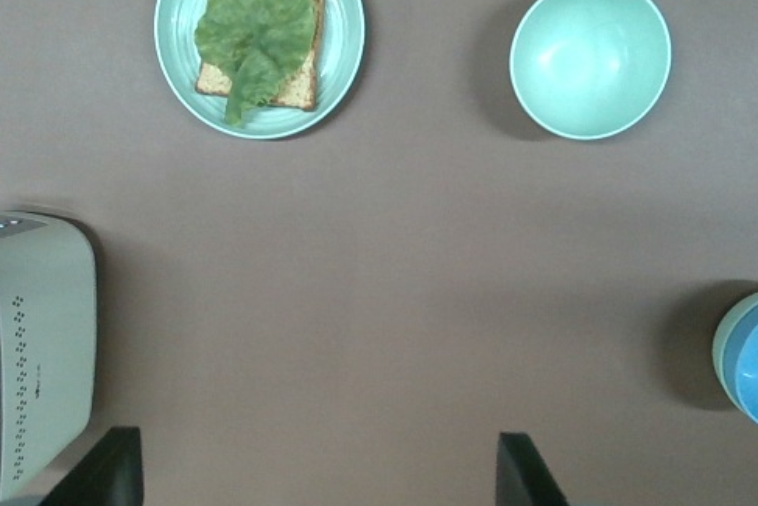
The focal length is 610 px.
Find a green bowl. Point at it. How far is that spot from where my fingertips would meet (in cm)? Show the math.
Where the fingertips would meet: pixel (320, 465), depth ≈ 16.4 cm
Green bowl: pixel (590, 58), depth ≈ 55.6 cm
Forward = object depth - fingertip depth = 55.6 - 16.4 = 39.2 cm
Right of the fingertips ≈ 22.6 cm
Down from the fingertips ≈ -22.8 cm
Total distance = √(forward² + right² + down²) = √(39.2² + 22.6² + (-22.8)²) = 50.7 cm
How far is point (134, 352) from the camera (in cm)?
65.4
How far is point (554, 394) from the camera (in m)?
0.622
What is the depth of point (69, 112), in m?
0.613
